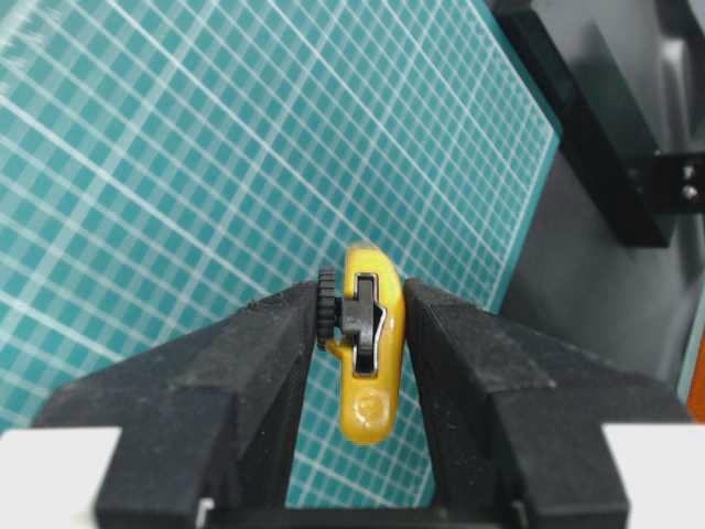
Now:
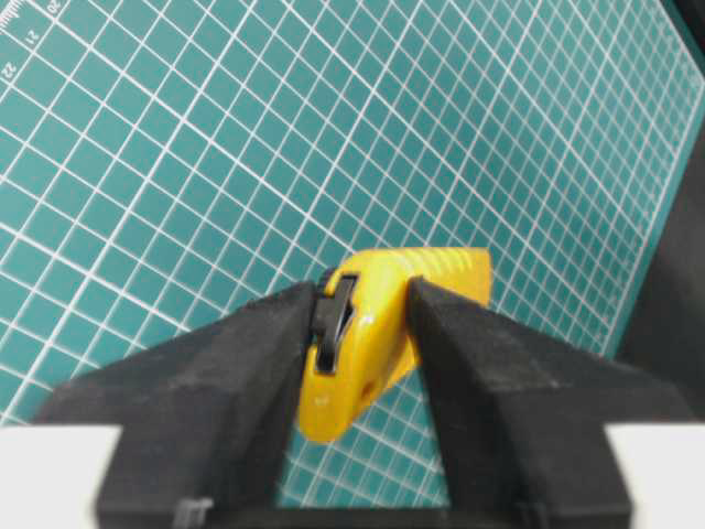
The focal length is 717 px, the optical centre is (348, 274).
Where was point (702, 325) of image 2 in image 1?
[556, 336]
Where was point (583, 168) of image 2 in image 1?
[448, 206]
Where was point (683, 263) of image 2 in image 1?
[538, 284]
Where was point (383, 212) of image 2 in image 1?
[276, 246]
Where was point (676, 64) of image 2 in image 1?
[527, 116]
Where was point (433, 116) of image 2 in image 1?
[317, 165]
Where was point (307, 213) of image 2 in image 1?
[210, 248]
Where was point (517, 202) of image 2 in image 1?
[391, 235]
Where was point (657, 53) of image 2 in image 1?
[510, 107]
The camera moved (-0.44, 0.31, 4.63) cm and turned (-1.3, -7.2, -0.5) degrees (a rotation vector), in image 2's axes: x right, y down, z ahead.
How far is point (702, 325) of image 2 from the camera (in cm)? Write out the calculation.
In image 1: (556, 336)
Lens distortion: small
With the camera's turn undone = (556, 336) rotated by (1.3, 7.2, 0.5) degrees = (657, 324)
Disparity in x = 657 - 702 = -45 px
Pixels from centre = 657 - 348 = 309 px
Depth = (focal length * move right - pixels from centre * move ahead) / disparity = (717 * (-0.44) - 309 * 4.63) / (-45) = (-315.48 - 1430.67) / (-45) = -1746.15 / (-45) = 38.8 cm
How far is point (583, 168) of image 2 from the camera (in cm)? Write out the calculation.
In image 1: (448, 206)
Lens distortion: small
With the camera's turn undone = (448, 206) rotated by (1.3, 7.2, 0.5) degrees = (543, 189)
Disparity in x = 543 - 583 = -40 px
Pixels from centre = 543 - 348 = 195 px
Depth = (focal length * move right - pixels from centre * move ahead) / disparity = (717 * (-0.44) - 195 * 4.63) / (-40) = (-315.48 - 902.85) / (-40) = -1218.33 / (-40) = 30.5 cm
